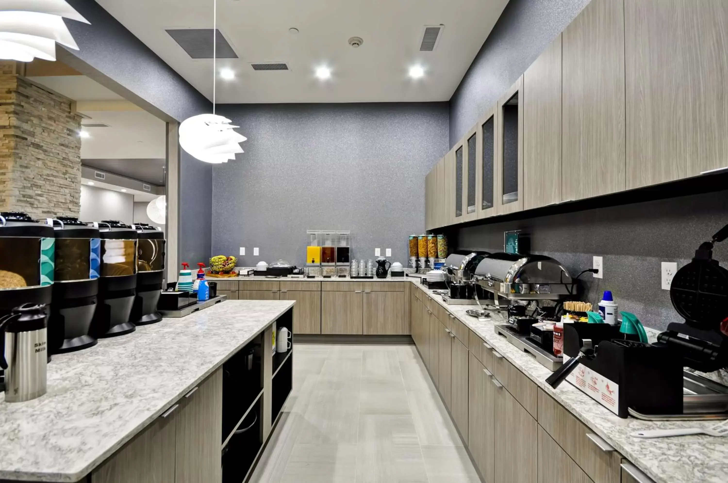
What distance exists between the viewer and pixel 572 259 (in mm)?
1954

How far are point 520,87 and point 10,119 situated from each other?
5.32m

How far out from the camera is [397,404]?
9.12 ft

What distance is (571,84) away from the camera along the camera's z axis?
56.6 inches

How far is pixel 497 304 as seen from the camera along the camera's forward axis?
7.32 ft

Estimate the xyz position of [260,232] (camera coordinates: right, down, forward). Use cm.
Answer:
(-153, -14, 499)

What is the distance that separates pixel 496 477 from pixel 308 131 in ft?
15.2

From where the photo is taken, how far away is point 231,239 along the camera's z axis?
499 centimetres

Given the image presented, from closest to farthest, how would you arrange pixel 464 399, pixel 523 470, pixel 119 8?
pixel 523 470 → pixel 464 399 → pixel 119 8

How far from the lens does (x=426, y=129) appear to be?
4.96 metres

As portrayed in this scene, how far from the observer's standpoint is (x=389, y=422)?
2.51 m

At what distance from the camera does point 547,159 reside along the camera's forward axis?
1.63 meters

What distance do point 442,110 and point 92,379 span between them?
195 inches

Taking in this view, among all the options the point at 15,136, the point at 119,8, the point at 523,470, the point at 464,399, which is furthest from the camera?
the point at 15,136

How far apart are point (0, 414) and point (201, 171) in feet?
14.0

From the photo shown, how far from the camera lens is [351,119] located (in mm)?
5004

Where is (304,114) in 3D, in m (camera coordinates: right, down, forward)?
(-0.89, -1.89, 5.02)

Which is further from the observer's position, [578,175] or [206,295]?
[206,295]

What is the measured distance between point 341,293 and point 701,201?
3602 mm

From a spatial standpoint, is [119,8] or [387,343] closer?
[119,8]

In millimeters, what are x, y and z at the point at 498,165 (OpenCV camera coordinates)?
(886, -503, 2236)

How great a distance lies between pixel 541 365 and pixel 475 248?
2.43 meters

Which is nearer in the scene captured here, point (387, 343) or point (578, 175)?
point (578, 175)
